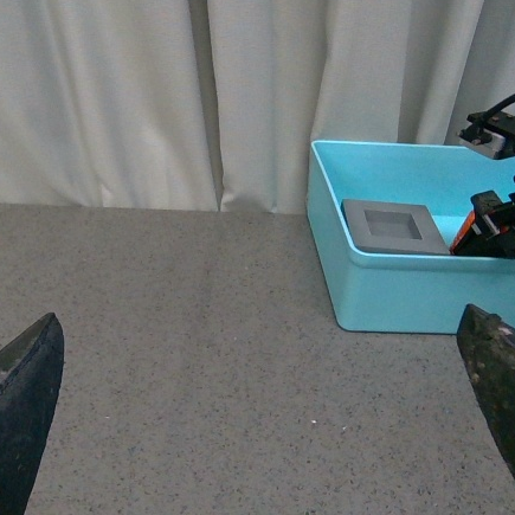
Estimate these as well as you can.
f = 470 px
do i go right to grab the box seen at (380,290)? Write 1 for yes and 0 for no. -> 1
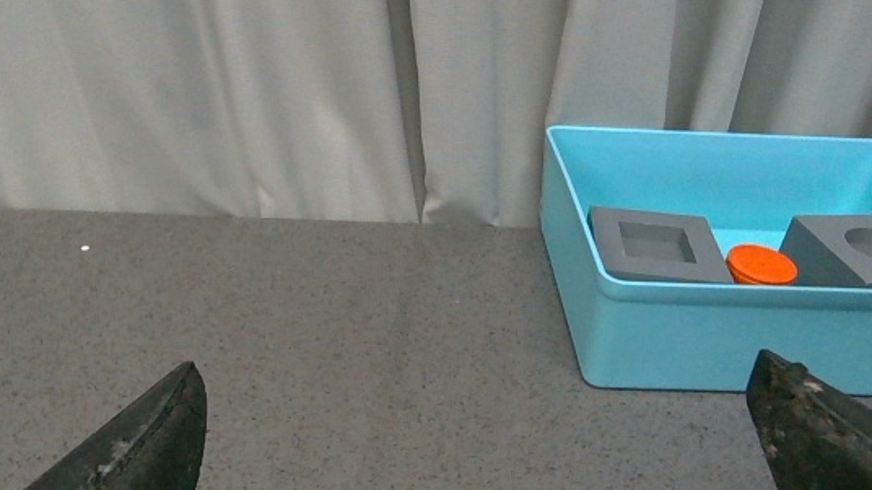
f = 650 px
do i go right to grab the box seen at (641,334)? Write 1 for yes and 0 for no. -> 1
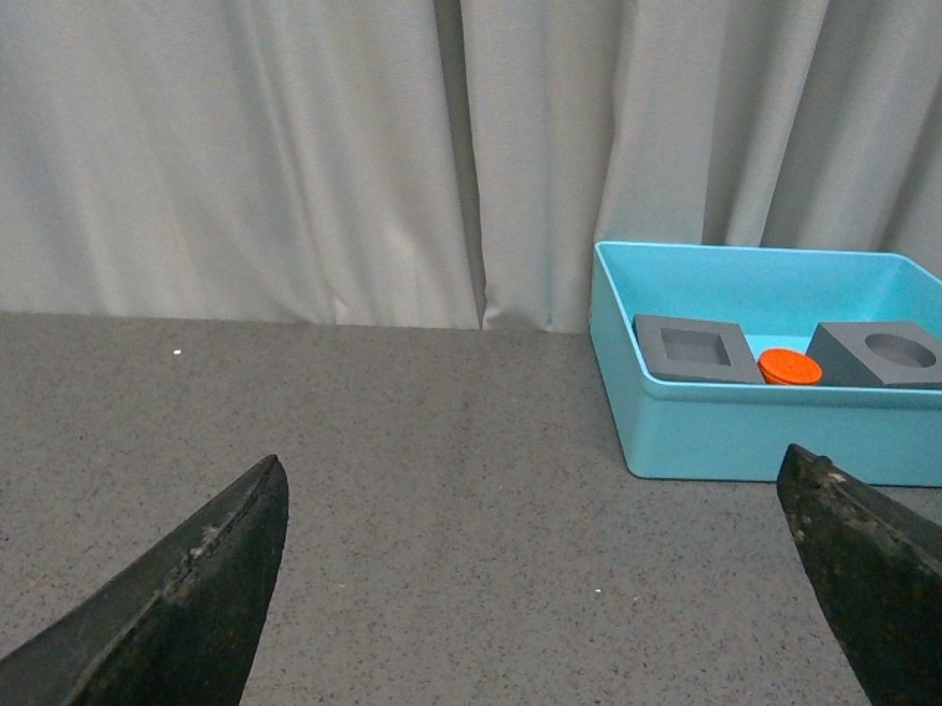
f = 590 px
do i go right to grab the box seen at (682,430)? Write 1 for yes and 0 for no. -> 1
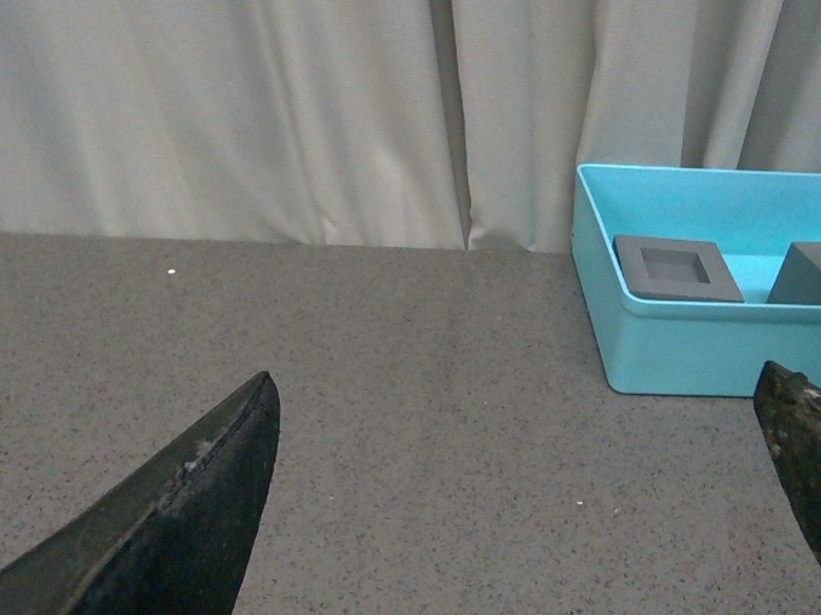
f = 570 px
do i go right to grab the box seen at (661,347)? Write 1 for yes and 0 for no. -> 1
